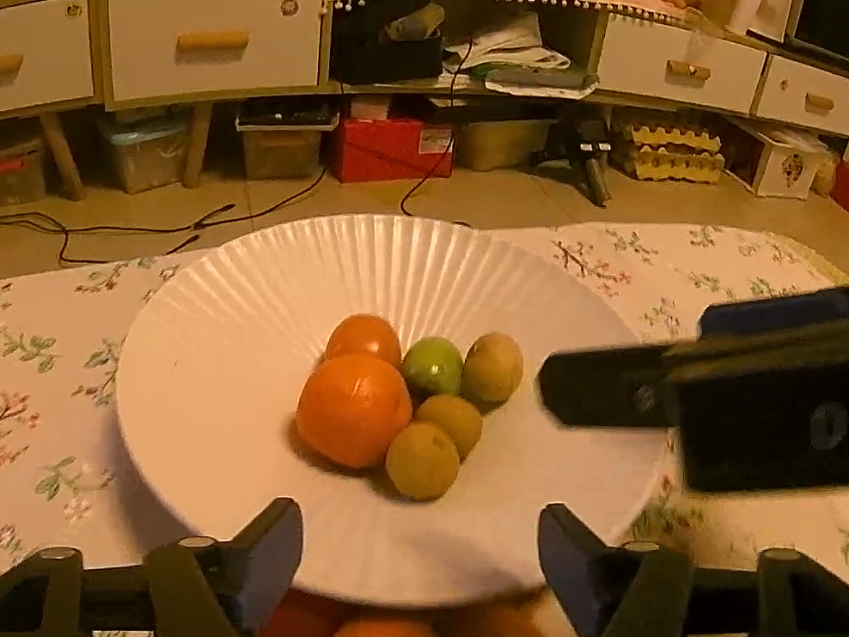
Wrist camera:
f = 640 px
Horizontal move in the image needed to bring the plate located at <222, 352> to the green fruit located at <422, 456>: right.
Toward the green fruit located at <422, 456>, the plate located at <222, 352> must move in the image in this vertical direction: down.
